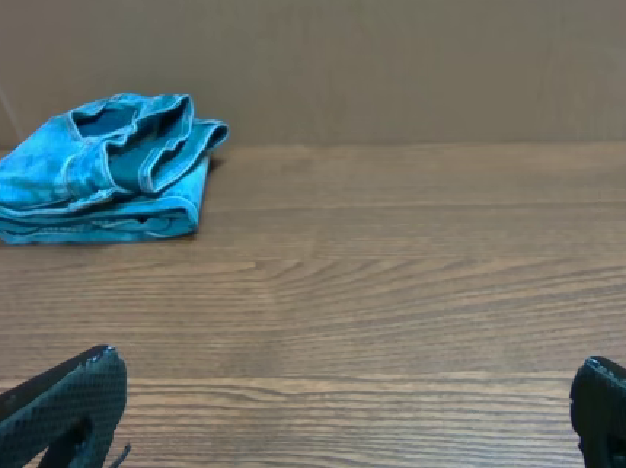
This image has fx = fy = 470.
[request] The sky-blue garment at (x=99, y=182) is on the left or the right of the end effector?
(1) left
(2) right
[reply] (1) left
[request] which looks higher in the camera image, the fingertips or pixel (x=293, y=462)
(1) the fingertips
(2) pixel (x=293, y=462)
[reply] (1) the fingertips
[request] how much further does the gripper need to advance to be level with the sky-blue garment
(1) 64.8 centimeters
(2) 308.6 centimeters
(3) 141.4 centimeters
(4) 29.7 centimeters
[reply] (4) 29.7 centimeters
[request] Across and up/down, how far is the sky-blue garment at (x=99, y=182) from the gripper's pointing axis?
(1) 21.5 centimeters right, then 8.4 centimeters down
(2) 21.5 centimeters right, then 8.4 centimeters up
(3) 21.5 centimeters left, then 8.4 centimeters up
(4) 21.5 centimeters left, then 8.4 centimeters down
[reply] (4) 21.5 centimeters left, then 8.4 centimeters down
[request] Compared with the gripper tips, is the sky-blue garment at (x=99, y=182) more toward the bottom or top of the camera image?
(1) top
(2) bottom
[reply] (1) top
